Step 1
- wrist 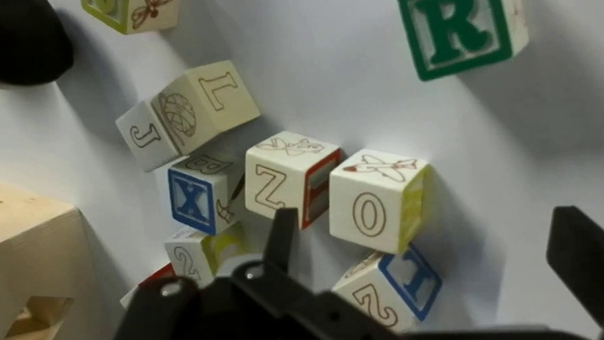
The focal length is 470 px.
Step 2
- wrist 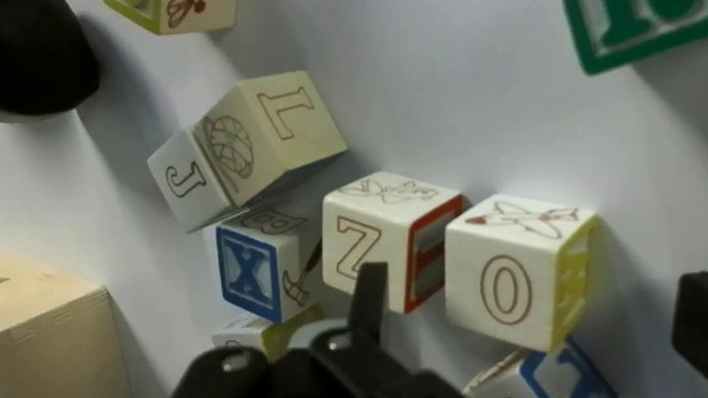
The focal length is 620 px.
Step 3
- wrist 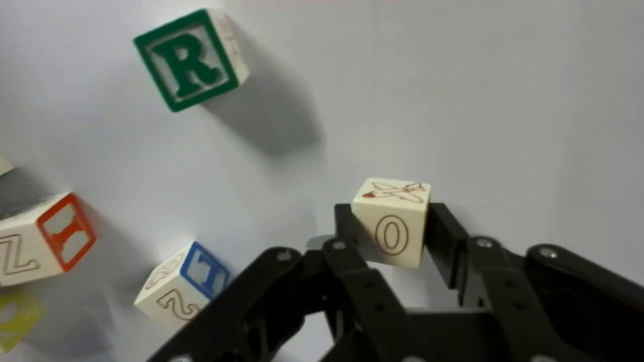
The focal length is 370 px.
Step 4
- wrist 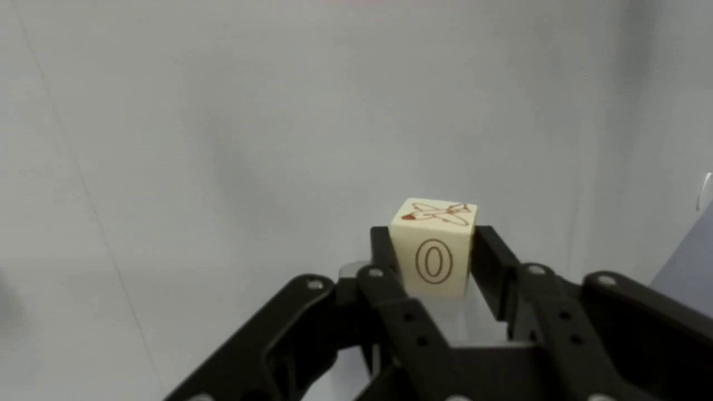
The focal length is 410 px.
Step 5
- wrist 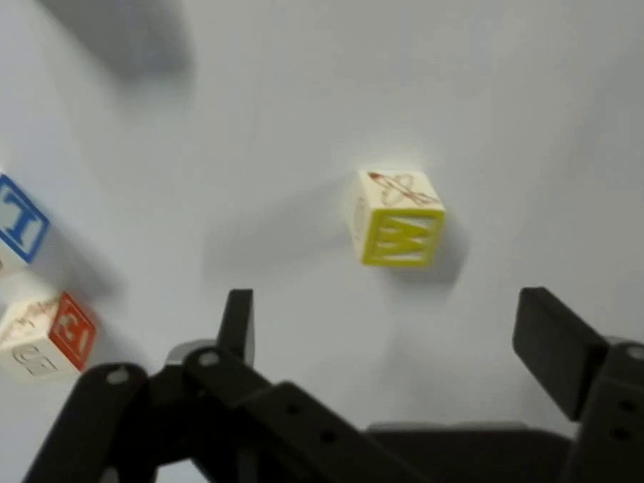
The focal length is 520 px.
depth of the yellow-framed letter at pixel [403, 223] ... 0.218 m.
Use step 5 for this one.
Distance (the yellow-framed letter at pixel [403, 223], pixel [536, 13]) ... 0.092 m.
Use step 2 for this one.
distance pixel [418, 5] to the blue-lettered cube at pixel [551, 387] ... 0.115 m.
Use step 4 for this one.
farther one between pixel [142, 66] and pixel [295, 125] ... Pixel [295, 125].
